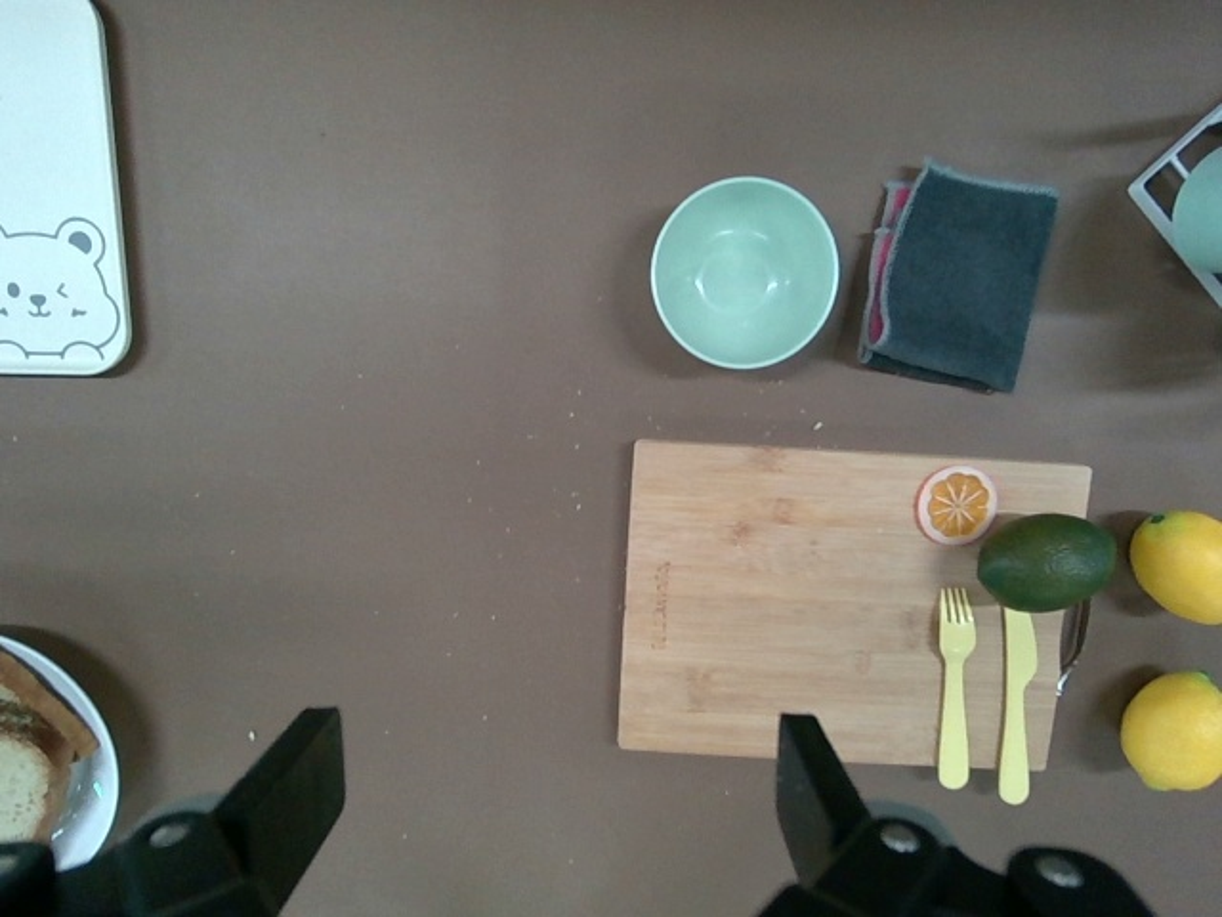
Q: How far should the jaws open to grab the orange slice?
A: ~57 mm
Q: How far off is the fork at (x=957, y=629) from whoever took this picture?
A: ~530 mm
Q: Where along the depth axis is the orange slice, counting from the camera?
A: ~522 mm
